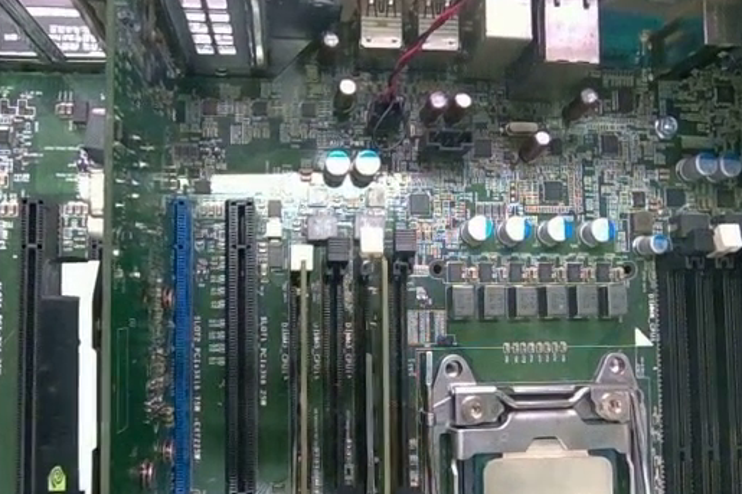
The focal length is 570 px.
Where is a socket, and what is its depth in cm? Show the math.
Pixel: (543, 484)
Edge pixels: (436, 471), (647, 469)
Apparent span = sqrt((647 - 436)^2 + (471 - 469)^2) = 211 px
Actual span: about 7.1 cm
Distance from the camera = focal length * actual span / apparent span = 570 * 7.1 / 211 = 19.2 cm
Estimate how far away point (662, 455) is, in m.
0.190
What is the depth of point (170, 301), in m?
0.160
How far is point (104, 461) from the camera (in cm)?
10.8
